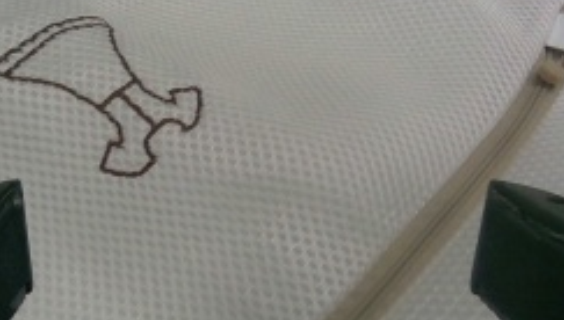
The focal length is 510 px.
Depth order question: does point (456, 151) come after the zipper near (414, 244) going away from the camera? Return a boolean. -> true
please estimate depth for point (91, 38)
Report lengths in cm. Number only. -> 19.5
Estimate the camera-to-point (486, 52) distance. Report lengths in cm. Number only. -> 23.5
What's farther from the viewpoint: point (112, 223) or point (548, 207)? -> point (112, 223)
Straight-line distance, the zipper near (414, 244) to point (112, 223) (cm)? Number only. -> 10.1
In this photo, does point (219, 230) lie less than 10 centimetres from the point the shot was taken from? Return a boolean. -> false
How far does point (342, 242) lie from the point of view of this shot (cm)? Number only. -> 17.0
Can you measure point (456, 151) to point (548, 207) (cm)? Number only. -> 12.1
